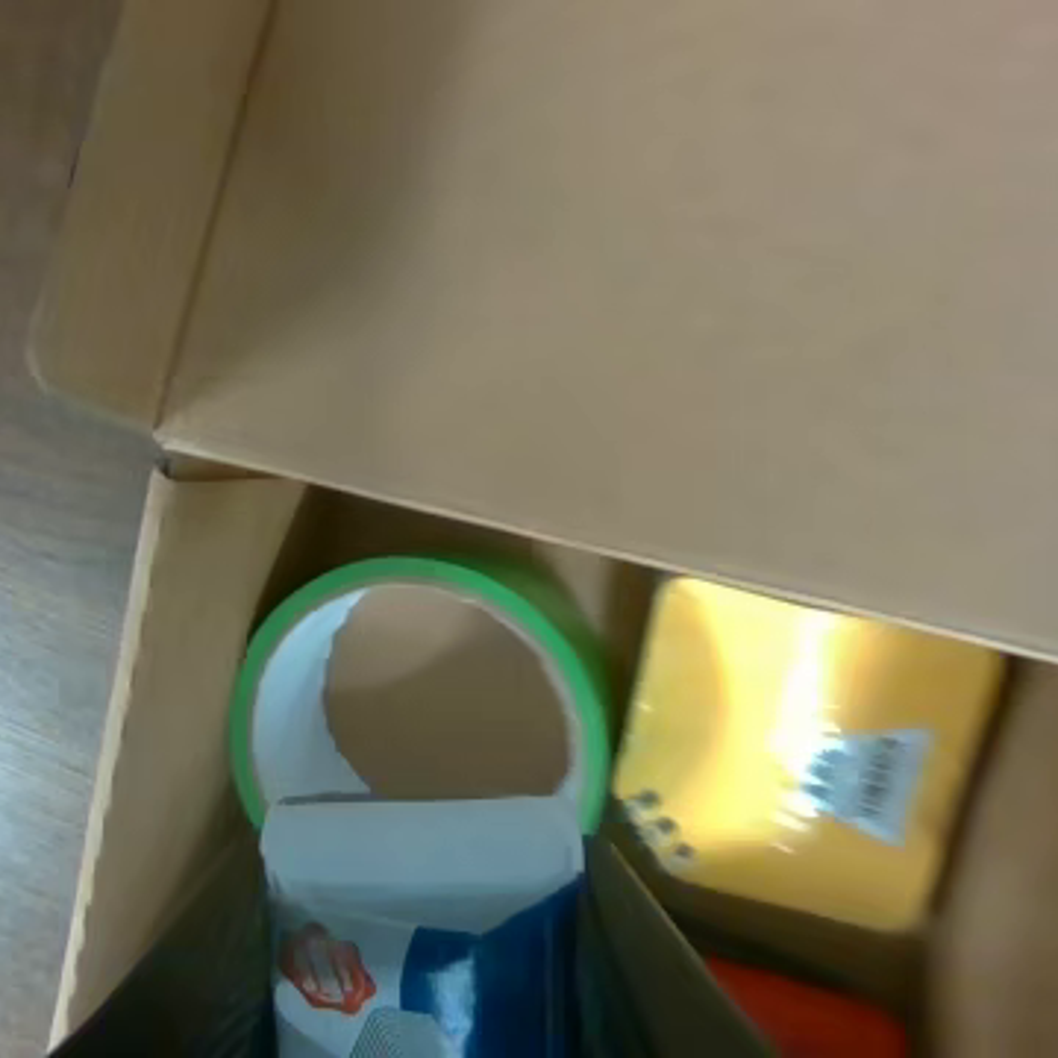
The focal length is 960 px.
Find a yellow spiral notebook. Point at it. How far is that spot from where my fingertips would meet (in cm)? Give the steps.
Where the fingertips would meet: pixel (424, 876), depth ≈ 9.5 cm
Yellow spiral notebook: pixel (809, 709), depth ≈ 22.6 cm
Ahead = object depth − fingertip depth = 22.6 − 9.5 = 13.1 cm
Right of the fingertips ≈ 9.1 cm
Down from the fingertips ≈ 0.9 cm
Distance = √(ahead² + right² + down²) = √(13.1² + 9.1² + 0.9²) = 16.0 cm
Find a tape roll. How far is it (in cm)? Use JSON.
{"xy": [289, 762], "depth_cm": 24.5}
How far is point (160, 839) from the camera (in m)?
0.211
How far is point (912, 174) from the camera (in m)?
0.156
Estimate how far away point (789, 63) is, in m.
0.161
